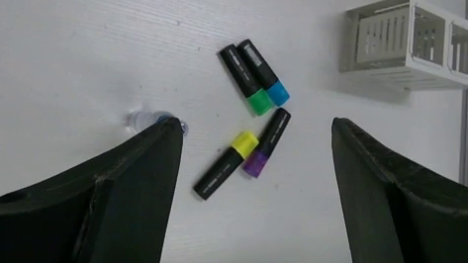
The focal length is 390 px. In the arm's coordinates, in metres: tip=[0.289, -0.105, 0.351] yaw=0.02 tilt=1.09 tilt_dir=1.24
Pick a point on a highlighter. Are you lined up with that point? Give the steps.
Highlighter: at (244, 143)
Going straight down, the gripper lands at: (99, 122)
Gap right in the picture ≈ 0.180 m
Gap up in the picture ≈ -0.030 m
Picture right, in the arm's axes = (cos(yaw), sin(yaw)) = (cos(0.02), sin(0.02)) = (1.000, 0.020)
Picture up, in the arm's axes = (-sin(yaw), cos(yaw)) = (-0.020, 1.000)
Move = gap right × picture right + gap up × picture up = 0.180 × (1.000, 0.020) + (-0.030) × (-0.020, 1.000) = (0.181, -0.026) m
New position = tip + move = (0.289, -0.105) + (0.181, -0.026) = (0.470, -0.131) m
Distance to move = √(0.181² + (-0.026)²) = 0.183 m
Lined up (within 0.02 m)? 0.183 ≥ 0.02, so no
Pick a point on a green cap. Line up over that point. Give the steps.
Green cap: at (260, 102)
Going straight down, the gripper lands at: (99, 122)
Gap right in the picture ≈ 0.204 m
Gap up in the picture ≈ 0.026 m
Picture right, in the arm's axes = (cos(yaw), sin(yaw)) = (cos(0.02), sin(0.02)) = (1.000, 0.020)
Picture up, in the arm's axes = (-sin(yaw), cos(yaw)) = (-0.020, 1.000)
Move = gap right × picture right + gap up × picture up = 0.204 × (1.000, 0.020) + 0.026 × (-0.020, 1.000) = (0.203, 0.030) m
New position = tip + move = (0.289, -0.105) + (0.203, 0.030) = (0.492, -0.075) m
Distance to move = √(0.203² + 0.030²) = 0.205 m
Lined up before the move (within 0.02 m)? 0.205 ≥ 0.02, so no
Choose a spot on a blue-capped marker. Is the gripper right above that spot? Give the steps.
Blue-capped marker: at (260, 69)
Going straight down, the gripper lands at: (99, 122)
Gap right in the picture ≈ 0.202 m
Gap up in the picture ≈ 0.071 m
Picture right, in the arm's axes = (cos(yaw), sin(yaw)) = (cos(0.02), sin(0.02)) = (1.000, 0.020)
Picture up, in the arm's axes = (-sin(yaw), cos(yaw)) = (-0.020, 1.000)
Move = gap right × picture right + gap up × picture up = 0.202 × (1.000, 0.020) + 0.071 × (-0.020, 1.000) = (0.201, 0.075) m
New position = tip + move = (0.289, -0.105) + (0.201, 0.075) = (0.490, -0.030) m
Distance to move = √(0.201² + 0.075²) = 0.215 m
Lined up (within 0.02 m)? 0.215 ≥ 0.02, so no
